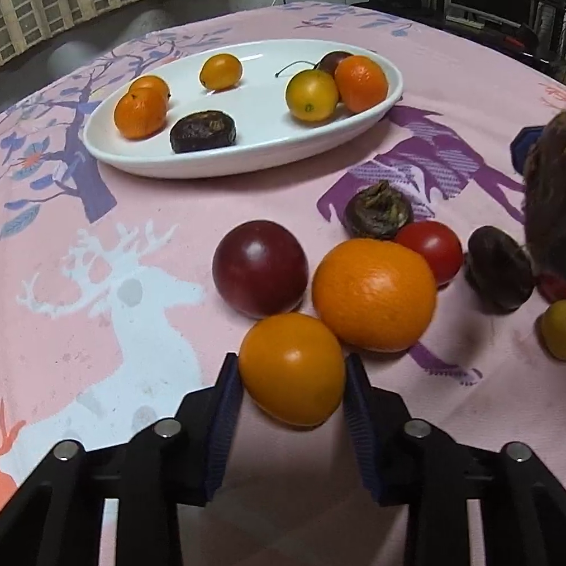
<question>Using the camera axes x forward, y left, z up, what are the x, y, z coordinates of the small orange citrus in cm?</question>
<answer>(9.8, 0.0, -2.6)</answer>
